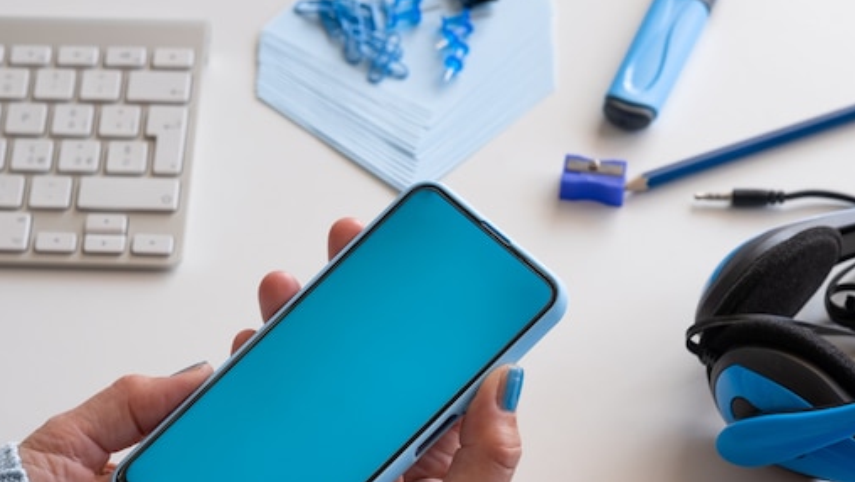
Input: Determine whether the phone case or the keyboard key at (127, 194) is closer to the camera.
Output: The phone case
Input: Camera-to-smartphone range, in inches?
Output: 23.8 inches
Input: Actual length of the keyboard key at (127, 194), please. Answer in inches.
Output: 1.6 inches
Input: distance the phone case at (377, 481) and the smartphone at (335, 396)
Answer in inches.
Output: 1.5 inches
